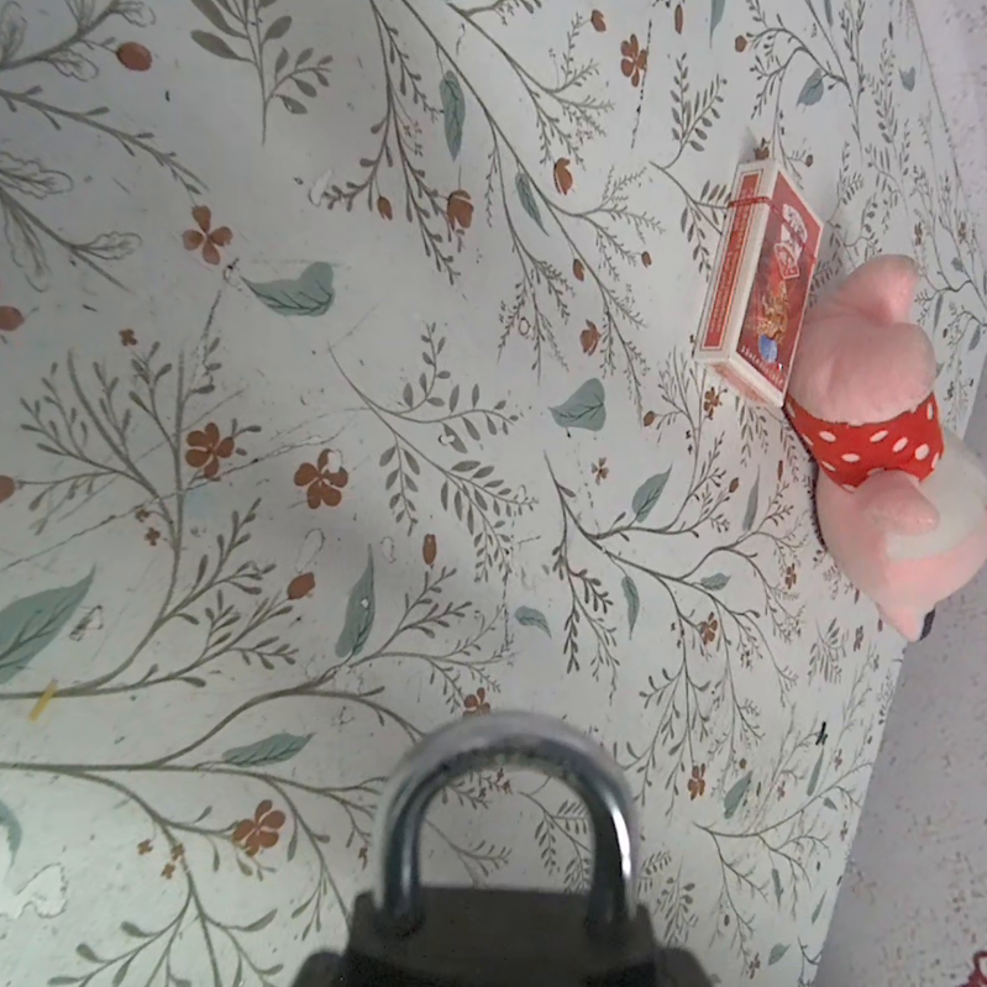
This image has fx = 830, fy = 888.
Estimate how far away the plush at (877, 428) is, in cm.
42.9
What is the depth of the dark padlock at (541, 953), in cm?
8.1
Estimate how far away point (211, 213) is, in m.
0.209
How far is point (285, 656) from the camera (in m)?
0.240
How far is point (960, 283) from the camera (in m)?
0.631
